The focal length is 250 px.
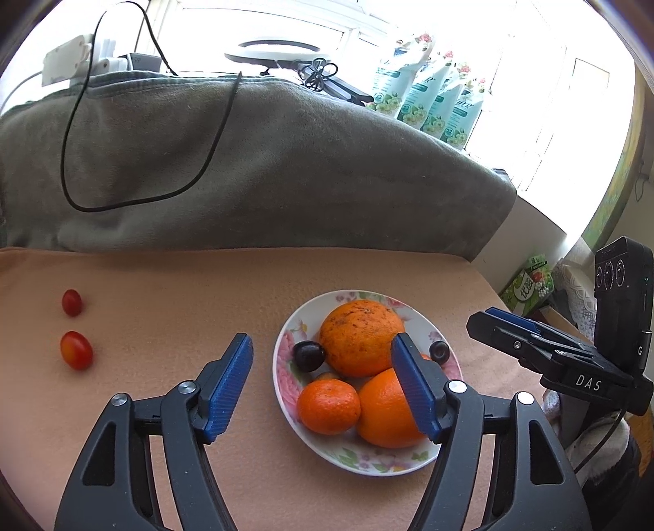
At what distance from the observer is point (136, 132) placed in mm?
145

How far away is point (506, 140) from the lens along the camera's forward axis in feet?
3.78

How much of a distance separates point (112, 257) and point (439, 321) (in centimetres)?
41.5

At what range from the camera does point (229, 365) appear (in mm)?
89

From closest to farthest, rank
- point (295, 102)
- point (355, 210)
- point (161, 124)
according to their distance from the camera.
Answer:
1. point (161, 124)
2. point (295, 102)
3. point (355, 210)

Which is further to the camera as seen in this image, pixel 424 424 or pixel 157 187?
pixel 157 187

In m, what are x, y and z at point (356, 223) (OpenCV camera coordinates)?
(0.043, -0.060, 0.308)

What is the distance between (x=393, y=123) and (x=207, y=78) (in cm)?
19.6

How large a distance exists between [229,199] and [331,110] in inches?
5.08

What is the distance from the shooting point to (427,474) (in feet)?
0.48

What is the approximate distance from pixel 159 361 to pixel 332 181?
236mm

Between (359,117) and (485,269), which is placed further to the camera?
(485,269)

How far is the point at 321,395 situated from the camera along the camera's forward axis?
142mm

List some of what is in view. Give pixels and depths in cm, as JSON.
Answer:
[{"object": "flowered plate", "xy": [286, 370], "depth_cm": 17.8}, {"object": "peach cloth", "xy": [164, 302], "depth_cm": 20.8}]

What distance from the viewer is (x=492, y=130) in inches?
42.83

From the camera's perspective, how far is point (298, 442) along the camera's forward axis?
157 millimetres

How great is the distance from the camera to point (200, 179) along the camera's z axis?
0.20m

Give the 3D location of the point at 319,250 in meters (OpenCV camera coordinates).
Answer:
(-0.003, -0.027, 0.320)
